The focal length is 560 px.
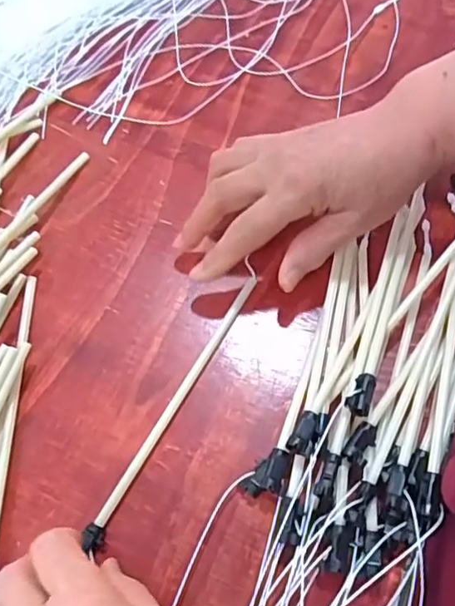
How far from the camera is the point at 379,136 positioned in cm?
32.0

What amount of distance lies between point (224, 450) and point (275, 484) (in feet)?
0.141

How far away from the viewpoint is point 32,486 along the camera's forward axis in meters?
0.326

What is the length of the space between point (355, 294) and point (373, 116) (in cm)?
10.8

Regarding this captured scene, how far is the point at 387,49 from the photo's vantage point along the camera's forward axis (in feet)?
1.545

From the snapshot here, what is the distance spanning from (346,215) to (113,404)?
18.0 centimetres

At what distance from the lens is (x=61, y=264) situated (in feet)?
1.286

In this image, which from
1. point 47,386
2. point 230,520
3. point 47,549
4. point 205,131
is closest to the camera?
point 47,549

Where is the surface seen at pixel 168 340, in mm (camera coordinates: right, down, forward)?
(-38, 25, 363)

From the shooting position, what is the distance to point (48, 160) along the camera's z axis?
437 millimetres

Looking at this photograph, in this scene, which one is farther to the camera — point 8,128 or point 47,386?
point 8,128

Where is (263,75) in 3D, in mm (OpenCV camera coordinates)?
(29, -183, 464)

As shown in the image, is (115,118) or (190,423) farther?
(115,118)

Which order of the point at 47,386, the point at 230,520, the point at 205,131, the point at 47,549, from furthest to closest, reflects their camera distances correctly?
the point at 205,131
the point at 47,386
the point at 230,520
the point at 47,549

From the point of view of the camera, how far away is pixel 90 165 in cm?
43.2

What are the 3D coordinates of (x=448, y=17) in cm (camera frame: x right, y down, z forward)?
(19.0, -24.3, 48.8)

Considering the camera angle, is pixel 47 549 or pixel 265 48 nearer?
pixel 47 549

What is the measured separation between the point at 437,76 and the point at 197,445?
0.251 m

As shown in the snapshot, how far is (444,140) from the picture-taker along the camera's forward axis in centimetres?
31.7

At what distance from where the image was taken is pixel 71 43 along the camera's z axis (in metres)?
0.481

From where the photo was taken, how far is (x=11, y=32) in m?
0.479

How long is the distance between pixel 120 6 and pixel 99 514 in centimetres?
41.9

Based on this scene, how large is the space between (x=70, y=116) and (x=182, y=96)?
9.0 cm
